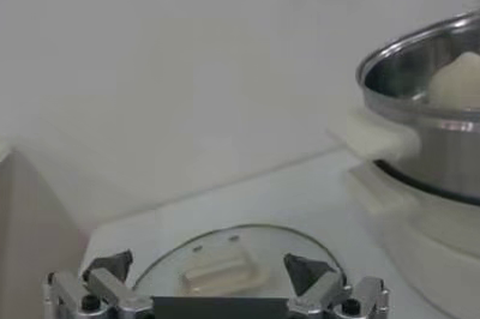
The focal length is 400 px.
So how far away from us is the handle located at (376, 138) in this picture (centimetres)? Maybe 30.9 centimetres.
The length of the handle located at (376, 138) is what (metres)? I'd guess 0.069 metres.
